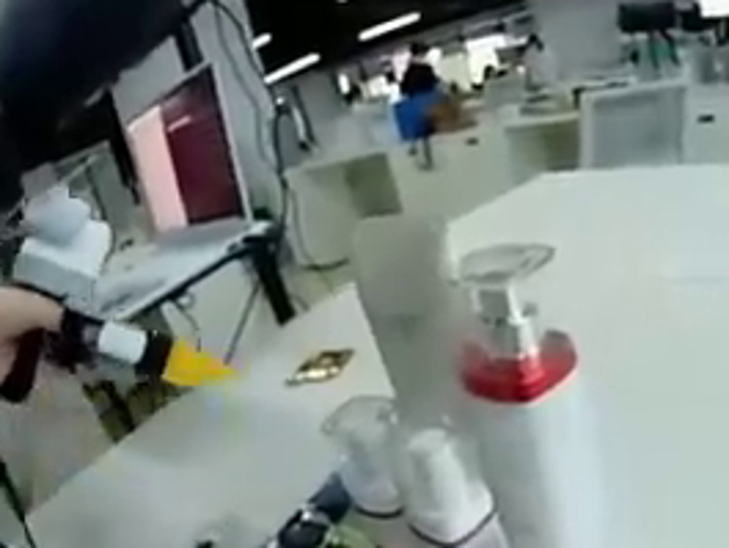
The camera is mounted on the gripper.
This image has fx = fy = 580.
### The pump bottle near (532,433) from the spot at (303,180), distance in centimeters?
376.0 centimeters

### For this image, is the camera closer to the spot at (202,97) or not, when compared with the pump bottle near (532,433)?
no

### Any idea how far the spot at (50,28) is from the spot at (191,158) in centimeters?
44.1 centimeters

### Guess how far the spot at (191,158) is from the lens. [centimeters]
82.8 centimeters

### Figure out the depth difference between the spot at (50,28) and the closer spot at (592,282)
[centimeters]
29.3 centimeters

### From where this photo was taken, how far away is the spot at (537,12) in centimeters?
492.1 centimeters

